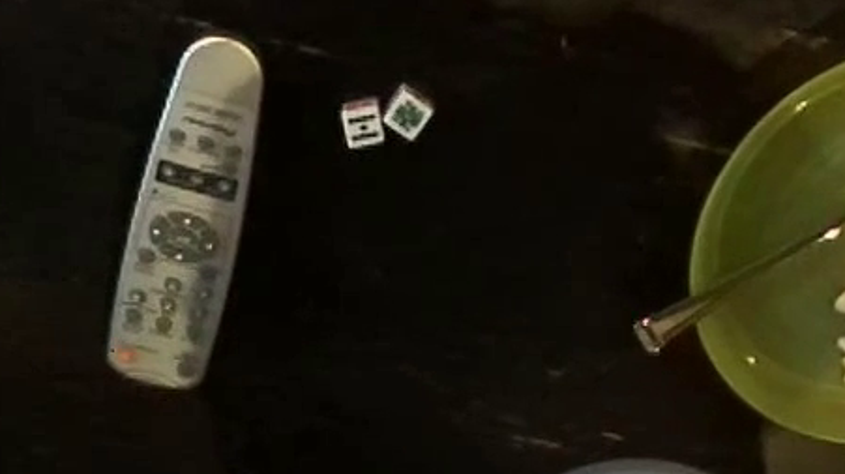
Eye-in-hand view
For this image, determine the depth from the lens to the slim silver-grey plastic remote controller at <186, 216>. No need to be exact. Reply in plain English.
About 594 millimetres.

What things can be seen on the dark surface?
Remote control, two small white cubes, green dish with a metal utensil, edge of a pale round object

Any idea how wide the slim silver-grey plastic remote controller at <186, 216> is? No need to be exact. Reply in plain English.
Just about 48 millimetres.

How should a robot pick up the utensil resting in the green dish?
Grip the handle end sticking out over the rim

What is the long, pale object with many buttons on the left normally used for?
Controlling an electronic device remotely

